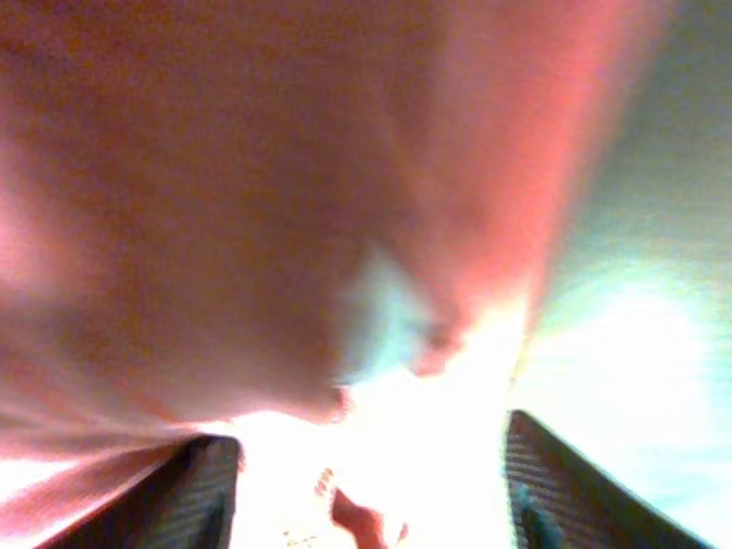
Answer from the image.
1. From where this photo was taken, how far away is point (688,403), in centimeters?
Maybe 13.8 cm.
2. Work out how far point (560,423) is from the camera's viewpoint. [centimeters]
Its depth is about 13.3 cm.
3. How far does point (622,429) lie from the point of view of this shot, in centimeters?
Depth: 14.0 cm.
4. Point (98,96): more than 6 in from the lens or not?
nope
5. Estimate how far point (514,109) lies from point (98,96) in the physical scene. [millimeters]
It comes to 65 mm.
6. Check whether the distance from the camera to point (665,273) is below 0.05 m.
nope
